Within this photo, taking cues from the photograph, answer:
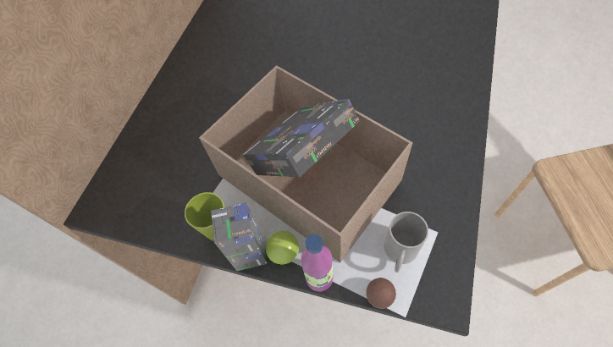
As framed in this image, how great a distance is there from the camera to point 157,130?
111.4 centimetres

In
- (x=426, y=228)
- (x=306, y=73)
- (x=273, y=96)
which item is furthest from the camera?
(x=306, y=73)

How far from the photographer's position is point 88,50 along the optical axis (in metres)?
0.949

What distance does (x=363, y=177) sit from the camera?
99.7 cm

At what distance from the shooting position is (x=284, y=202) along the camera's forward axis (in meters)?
0.830

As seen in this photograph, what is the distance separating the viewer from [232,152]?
3.327ft

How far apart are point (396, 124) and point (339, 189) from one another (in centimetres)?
25.1

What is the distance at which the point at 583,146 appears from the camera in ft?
6.658

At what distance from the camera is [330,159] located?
102.8cm

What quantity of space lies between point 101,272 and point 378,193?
1.569 metres

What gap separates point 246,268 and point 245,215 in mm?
198

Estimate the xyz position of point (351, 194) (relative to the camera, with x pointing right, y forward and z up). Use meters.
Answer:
(0.111, 0.976, -0.051)

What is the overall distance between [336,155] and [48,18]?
2.244 ft

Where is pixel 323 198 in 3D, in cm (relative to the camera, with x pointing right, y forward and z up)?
(4.1, 97.6, -6.1)

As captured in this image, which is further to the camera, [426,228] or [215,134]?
[215,134]

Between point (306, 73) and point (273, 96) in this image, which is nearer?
point (273, 96)

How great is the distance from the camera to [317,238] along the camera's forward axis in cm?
68.8

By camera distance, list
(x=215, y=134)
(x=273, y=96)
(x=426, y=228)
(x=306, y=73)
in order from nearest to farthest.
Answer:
(x=426, y=228), (x=215, y=134), (x=273, y=96), (x=306, y=73)

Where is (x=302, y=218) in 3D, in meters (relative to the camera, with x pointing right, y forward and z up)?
(-0.007, 0.830, -0.094)

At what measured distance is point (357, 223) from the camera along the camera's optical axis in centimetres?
81.6

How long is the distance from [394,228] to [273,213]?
0.286 metres

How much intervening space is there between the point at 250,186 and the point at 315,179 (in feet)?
0.577
